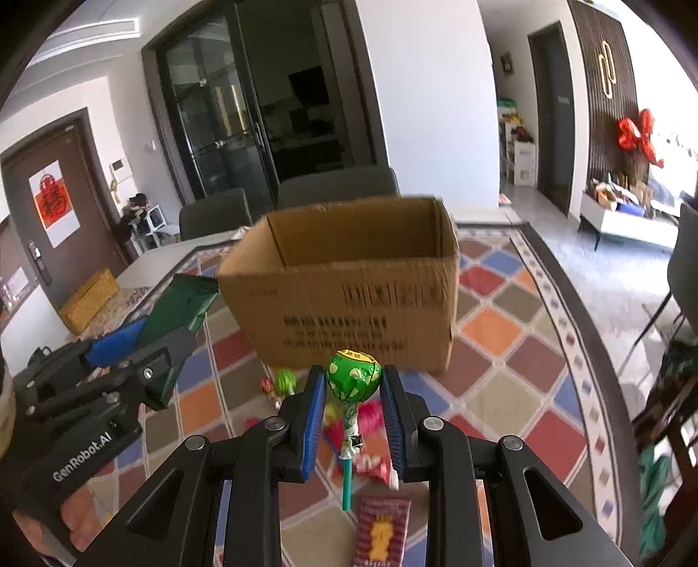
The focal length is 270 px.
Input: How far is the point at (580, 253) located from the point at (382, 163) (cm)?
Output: approx. 166.0 cm
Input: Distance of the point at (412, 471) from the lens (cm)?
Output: approx. 6.4 cm
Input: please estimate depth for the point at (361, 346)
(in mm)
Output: approx. 266 mm
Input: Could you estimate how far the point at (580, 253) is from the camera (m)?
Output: approx. 1.502 m
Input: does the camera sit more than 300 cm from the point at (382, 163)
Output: no
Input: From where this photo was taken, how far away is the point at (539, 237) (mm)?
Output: approx. 452 mm
